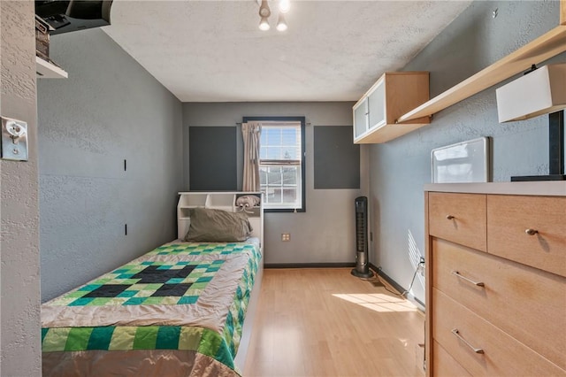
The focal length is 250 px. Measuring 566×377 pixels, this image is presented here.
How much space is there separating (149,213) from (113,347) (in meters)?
1.86

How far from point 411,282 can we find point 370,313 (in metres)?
0.58

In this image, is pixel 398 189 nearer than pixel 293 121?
Yes

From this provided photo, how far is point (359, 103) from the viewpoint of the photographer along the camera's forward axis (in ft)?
9.89

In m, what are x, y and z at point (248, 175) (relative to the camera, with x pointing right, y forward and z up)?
(-0.51, 3.60, 0.19)

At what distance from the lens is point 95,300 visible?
1.39m

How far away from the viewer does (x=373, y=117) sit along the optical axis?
257 cm

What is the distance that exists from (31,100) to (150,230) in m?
2.38

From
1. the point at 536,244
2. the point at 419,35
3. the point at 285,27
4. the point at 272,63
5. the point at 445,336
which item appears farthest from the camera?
the point at 272,63

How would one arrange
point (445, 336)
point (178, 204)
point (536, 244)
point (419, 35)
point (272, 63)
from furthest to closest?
1. point (178, 204)
2. point (272, 63)
3. point (419, 35)
4. point (445, 336)
5. point (536, 244)

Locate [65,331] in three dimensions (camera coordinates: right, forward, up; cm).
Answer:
(-98, 110, -64)

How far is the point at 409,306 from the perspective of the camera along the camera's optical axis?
98.3 inches

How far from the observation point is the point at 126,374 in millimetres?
1051

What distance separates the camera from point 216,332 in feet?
3.63

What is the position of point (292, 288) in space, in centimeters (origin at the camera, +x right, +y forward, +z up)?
(11, 295, -121)

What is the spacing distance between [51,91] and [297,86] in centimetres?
237

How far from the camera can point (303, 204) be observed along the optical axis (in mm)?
3701

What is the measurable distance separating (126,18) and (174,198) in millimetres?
2145

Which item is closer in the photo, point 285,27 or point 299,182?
point 285,27

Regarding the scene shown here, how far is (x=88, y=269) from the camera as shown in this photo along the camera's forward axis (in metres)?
1.81

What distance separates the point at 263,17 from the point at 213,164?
240 cm

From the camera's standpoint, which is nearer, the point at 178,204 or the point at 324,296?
the point at 324,296

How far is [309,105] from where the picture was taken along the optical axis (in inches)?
146
